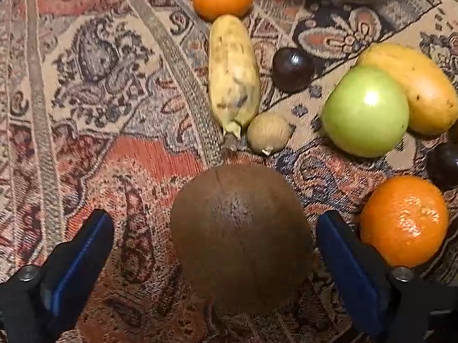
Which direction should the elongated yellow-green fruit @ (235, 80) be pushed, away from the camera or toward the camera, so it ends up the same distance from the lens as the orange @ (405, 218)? Toward the camera.
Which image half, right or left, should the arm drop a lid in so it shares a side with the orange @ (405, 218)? Right.
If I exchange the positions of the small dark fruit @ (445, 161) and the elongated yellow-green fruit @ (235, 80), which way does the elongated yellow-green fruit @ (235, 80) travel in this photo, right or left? Right.
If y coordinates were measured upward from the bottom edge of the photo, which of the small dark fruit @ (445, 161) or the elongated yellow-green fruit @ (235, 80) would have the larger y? The elongated yellow-green fruit.
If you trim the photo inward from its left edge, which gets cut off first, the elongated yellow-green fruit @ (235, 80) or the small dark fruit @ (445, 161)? The elongated yellow-green fruit.
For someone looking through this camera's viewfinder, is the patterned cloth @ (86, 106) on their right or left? Left.
